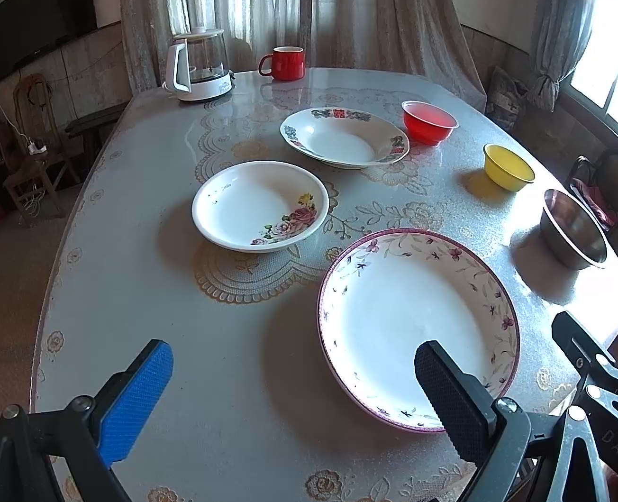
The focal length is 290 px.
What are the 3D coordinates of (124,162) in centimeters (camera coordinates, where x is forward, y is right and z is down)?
(41.3, -31.6, -15.5)

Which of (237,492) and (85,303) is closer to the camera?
(237,492)

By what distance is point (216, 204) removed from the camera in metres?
0.34

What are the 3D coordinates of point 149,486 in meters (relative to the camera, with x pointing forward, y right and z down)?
(0.146, -0.122, 0.186)

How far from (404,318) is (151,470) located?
26.0cm

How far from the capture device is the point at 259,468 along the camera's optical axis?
0.17m

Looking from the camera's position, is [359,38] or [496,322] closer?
[496,322]

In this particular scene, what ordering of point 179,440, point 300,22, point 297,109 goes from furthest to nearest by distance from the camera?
point 300,22 > point 297,109 > point 179,440

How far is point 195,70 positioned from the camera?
0.51 metres

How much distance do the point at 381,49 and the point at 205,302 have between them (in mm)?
1931

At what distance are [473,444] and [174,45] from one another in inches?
27.18

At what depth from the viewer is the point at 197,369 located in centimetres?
21.9

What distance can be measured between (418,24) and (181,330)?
6.579 feet

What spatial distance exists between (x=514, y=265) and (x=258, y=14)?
6.023 ft

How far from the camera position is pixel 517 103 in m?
1.87

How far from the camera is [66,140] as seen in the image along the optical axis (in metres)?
1.40

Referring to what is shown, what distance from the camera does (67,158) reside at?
4.773 ft

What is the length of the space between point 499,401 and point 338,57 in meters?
2.04

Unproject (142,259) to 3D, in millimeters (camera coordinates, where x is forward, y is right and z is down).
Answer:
(288, -185, 8)

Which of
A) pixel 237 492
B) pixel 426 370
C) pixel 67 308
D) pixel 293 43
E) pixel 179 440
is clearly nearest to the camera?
pixel 426 370

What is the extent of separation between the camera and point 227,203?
341 mm

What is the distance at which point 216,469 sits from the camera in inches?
6.59

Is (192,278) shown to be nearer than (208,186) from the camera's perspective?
Yes
